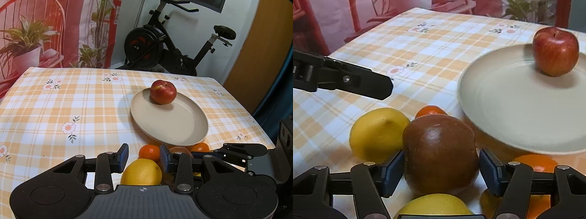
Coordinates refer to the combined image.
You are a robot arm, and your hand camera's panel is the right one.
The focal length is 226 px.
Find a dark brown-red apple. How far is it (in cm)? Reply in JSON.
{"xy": [440, 155], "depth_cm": 12.4}
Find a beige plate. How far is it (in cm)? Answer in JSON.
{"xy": [540, 113], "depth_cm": 22.8}
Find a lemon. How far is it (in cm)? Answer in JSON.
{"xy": [379, 133], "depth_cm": 18.4}
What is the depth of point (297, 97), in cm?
36.0
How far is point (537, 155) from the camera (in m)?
0.159
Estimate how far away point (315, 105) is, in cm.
32.7
